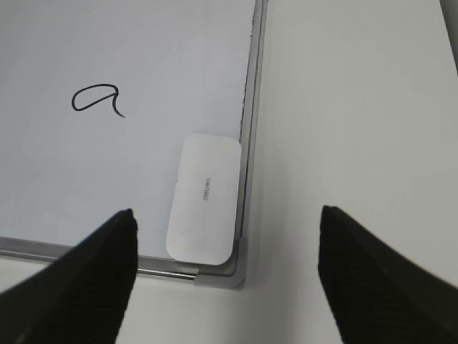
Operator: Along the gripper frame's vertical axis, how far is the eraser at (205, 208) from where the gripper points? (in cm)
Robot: 10.5 down
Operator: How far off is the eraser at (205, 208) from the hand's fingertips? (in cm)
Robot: 21.0
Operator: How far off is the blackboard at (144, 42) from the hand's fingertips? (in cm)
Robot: 38.7
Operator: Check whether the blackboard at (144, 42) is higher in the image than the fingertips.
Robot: yes
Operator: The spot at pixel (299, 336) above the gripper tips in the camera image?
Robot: no
